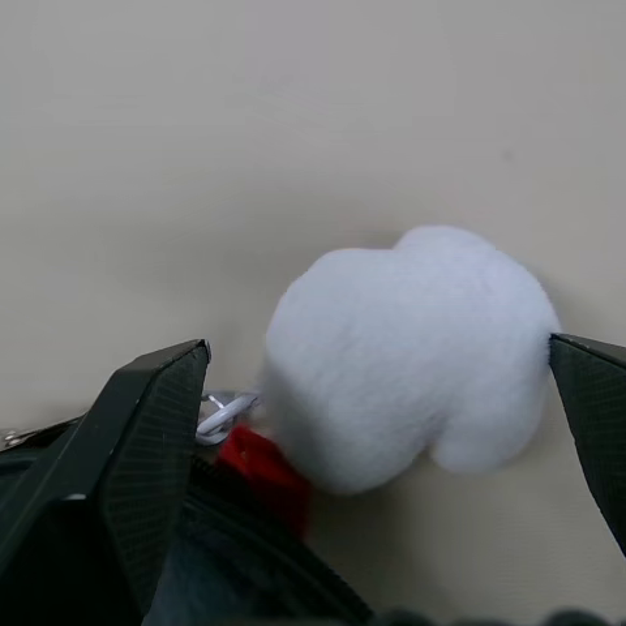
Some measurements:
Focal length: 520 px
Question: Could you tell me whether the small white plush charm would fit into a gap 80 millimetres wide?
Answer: Yes

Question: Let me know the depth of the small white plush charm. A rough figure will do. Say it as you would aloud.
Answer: Ninety-two millimetres

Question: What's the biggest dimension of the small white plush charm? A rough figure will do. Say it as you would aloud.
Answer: Sixty-one millimetres

